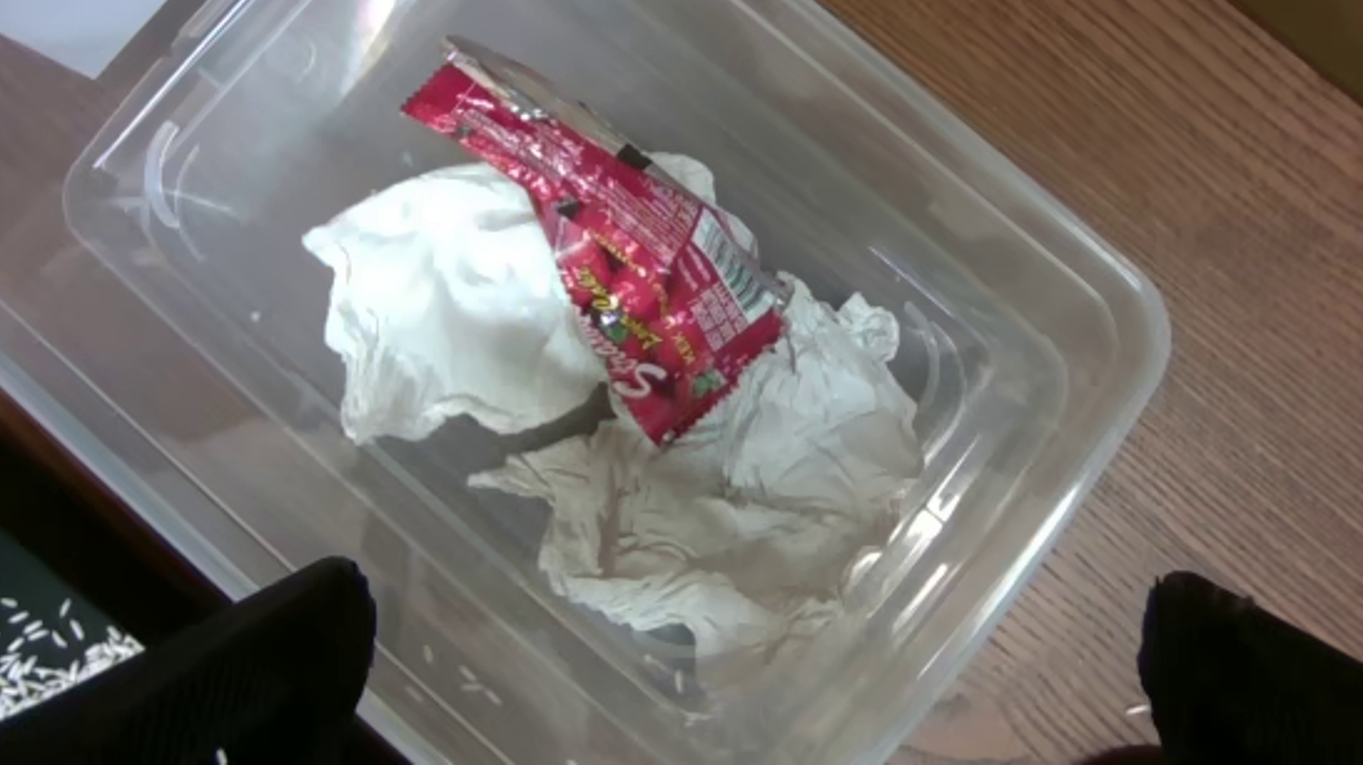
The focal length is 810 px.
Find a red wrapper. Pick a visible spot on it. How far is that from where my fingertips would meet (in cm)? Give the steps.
Where the fingertips would meet: pixel (751, 605), depth ≈ 9.5 cm
Red wrapper: pixel (604, 250), depth ≈ 25.6 cm
Ahead = object depth - fingertip depth = 25.6 - 9.5 = 16.1 cm
Right of the fingertips ≈ -4.8 cm
Down from the fingertips ≈ -5.5 cm
Distance = √(ahead² + right² + down²) = √(16.1² + (-4.8)² + (-5.5)²) = 17.7 cm
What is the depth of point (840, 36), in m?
0.187
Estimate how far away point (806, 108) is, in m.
0.287
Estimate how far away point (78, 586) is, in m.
0.258
